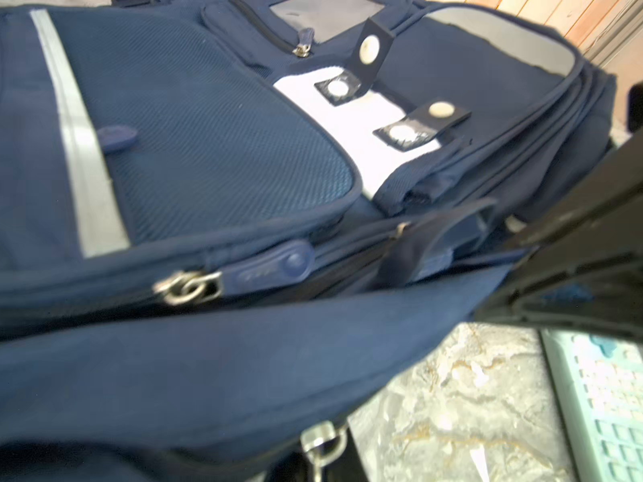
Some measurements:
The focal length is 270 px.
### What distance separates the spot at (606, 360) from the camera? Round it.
The spot at (606, 360) appears at a camera distance of 20 centimeters.

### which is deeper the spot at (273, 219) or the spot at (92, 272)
Of the spot at (273, 219) and the spot at (92, 272), the more remote from the camera is the spot at (273, 219).

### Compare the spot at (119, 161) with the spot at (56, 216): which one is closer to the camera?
Of the spot at (119, 161) and the spot at (56, 216), the camera is closer to the spot at (56, 216).

